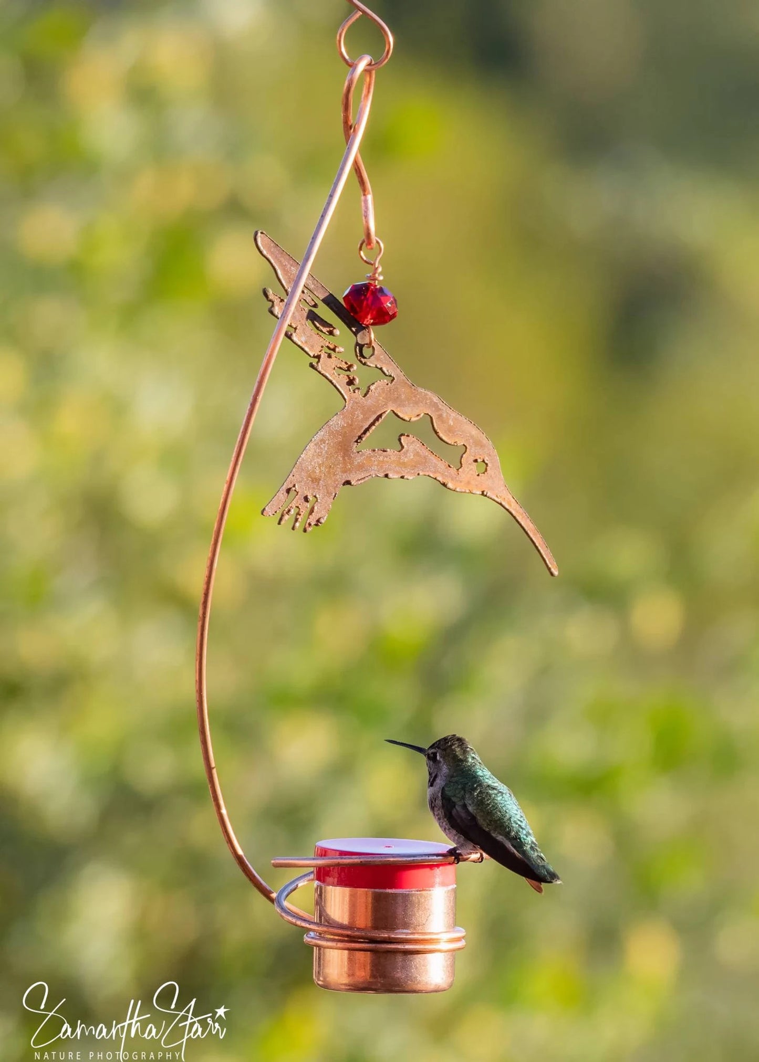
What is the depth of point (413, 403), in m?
6.23
